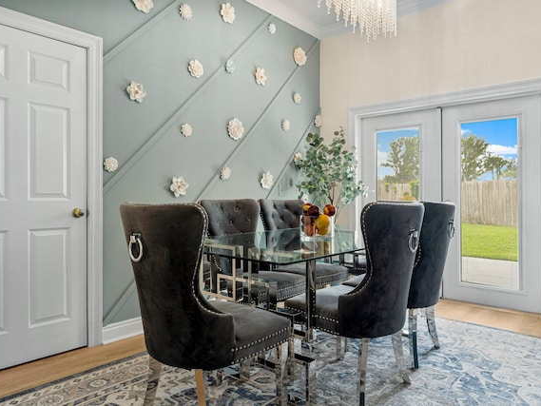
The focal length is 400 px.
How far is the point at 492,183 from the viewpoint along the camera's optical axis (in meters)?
3.65

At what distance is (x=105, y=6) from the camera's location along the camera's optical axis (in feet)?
9.24

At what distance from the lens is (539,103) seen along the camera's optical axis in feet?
11.0

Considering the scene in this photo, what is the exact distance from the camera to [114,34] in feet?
9.45

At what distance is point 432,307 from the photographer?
8.37ft

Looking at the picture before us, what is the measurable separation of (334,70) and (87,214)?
3.24m

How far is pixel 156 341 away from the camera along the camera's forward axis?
1.56m

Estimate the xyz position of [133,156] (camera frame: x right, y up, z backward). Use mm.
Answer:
(-1027, 350, -3000)

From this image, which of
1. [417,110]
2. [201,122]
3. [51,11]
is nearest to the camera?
[51,11]

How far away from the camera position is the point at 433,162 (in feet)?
13.2

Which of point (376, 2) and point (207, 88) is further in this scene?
point (207, 88)

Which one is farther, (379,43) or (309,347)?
(379,43)

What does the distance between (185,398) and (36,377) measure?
94cm

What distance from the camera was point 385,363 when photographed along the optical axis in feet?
7.91

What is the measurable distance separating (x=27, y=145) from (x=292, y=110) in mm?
2684

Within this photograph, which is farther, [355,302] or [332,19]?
[332,19]

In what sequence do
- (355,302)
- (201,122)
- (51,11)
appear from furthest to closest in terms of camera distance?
(201,122)
(51,11)
(355,302)

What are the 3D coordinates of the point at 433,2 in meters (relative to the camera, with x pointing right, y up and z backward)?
(1.60, 1.97, -3.87)

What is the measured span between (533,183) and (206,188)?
9.40ft

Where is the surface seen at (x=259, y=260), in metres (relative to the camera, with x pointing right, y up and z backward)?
(-0.05, -0.25, -1.75)

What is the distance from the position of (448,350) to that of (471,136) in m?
2.14

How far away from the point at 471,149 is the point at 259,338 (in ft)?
10.2

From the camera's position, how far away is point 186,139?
3337mm
